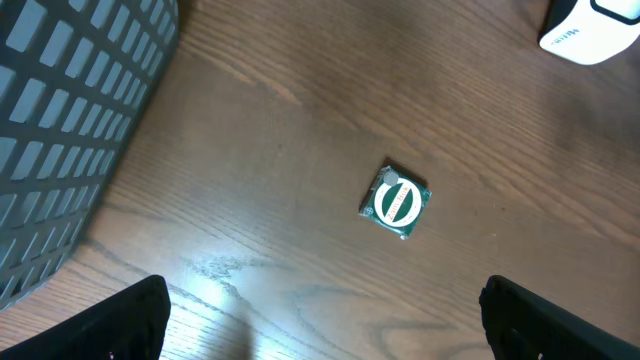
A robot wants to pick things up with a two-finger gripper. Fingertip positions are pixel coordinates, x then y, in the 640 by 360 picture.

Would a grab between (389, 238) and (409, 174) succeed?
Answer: Yes

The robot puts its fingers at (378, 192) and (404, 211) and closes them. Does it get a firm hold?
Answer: No

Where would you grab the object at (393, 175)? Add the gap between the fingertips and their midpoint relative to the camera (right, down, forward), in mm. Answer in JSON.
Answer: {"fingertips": [[361, 183], [421, 219]], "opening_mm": 87, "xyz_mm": [84, 26, 395]}

